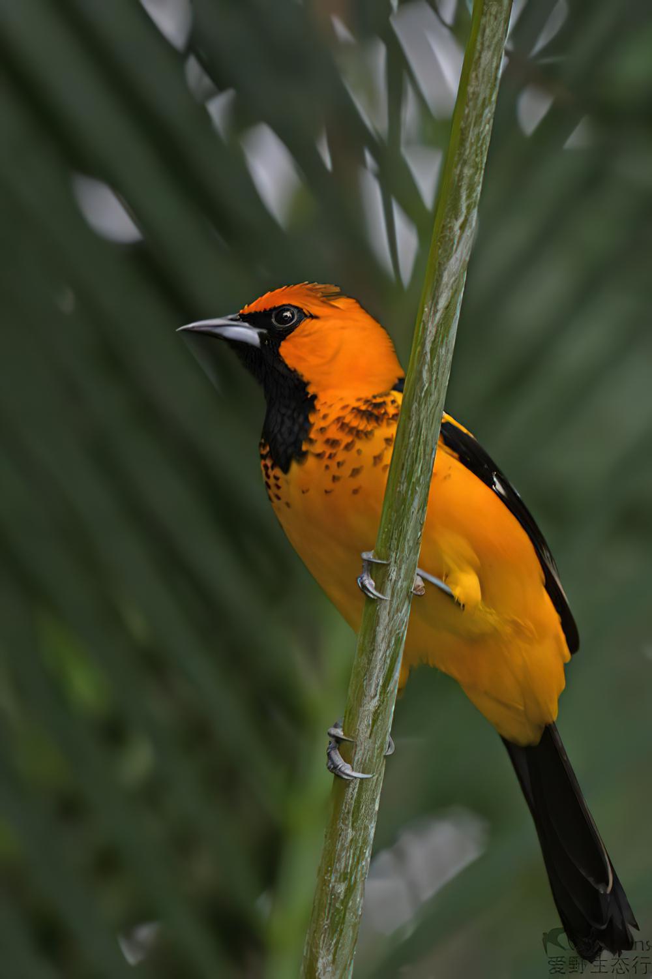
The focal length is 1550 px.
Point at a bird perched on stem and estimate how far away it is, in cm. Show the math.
Location: (456, 576)
Edge pixels: (270, 293), (632, 939)
Apparent size = √((632 - 270)² + (939 - 293)²) = 741 px
Real size ≈ 20.0 cm
Depth = focal length · real size / apparent size = 1550 · 20.0 / 741 = 41.8 cm
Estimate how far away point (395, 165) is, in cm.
44.5
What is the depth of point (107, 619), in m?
0.40
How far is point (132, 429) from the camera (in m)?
0.40
